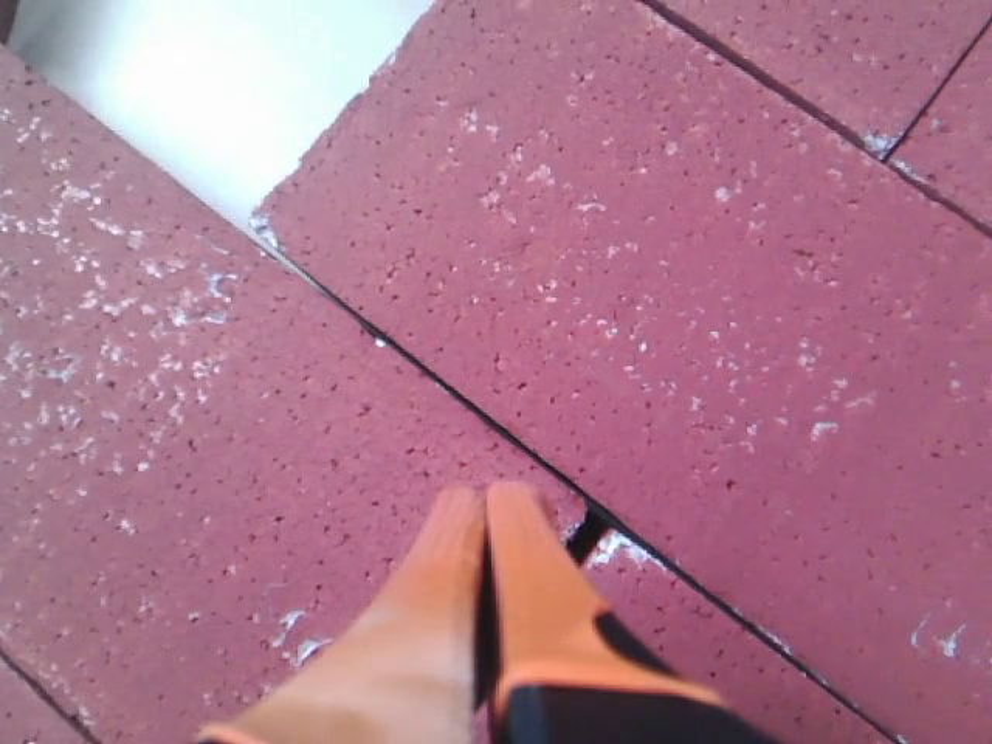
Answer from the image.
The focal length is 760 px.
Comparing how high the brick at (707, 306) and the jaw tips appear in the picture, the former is higher.
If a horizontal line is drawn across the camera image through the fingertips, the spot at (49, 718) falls below it.
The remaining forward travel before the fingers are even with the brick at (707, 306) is 91 mm.
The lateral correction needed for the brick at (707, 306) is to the right.
